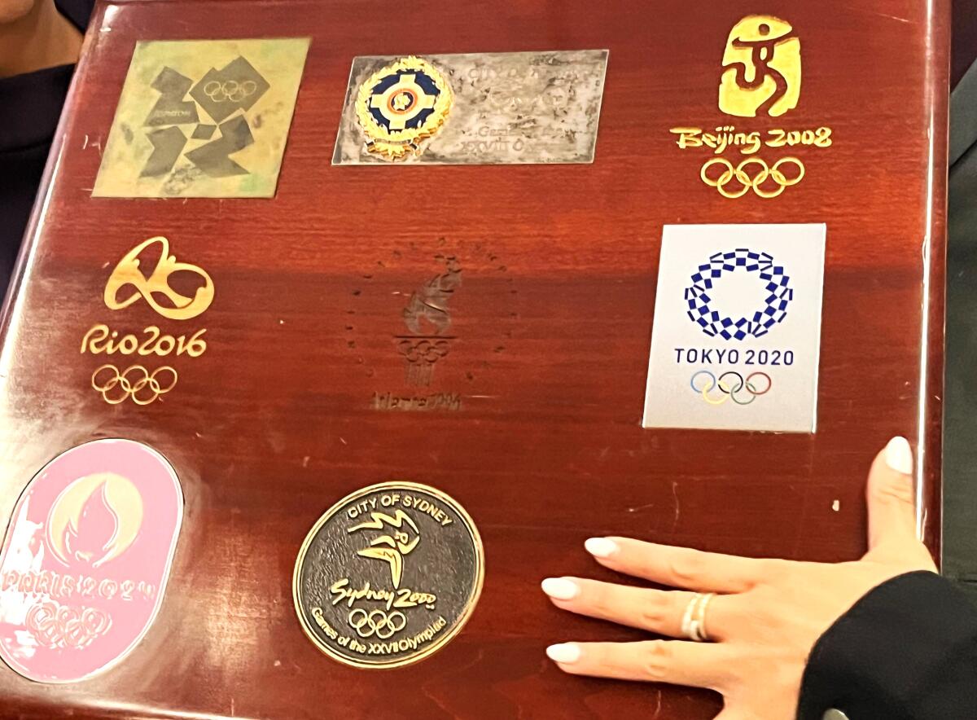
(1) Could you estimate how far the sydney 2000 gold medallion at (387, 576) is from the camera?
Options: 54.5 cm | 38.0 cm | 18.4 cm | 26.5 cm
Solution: 54.5 cm
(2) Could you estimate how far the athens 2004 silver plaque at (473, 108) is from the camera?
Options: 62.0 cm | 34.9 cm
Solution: 62.0 cm
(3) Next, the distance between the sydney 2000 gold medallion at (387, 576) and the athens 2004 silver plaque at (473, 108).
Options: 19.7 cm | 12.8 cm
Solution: 19.7 cm
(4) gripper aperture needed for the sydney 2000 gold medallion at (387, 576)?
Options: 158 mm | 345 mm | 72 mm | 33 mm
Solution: 72 mm
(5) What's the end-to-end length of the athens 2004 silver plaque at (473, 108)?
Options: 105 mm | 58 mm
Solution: 105 mm
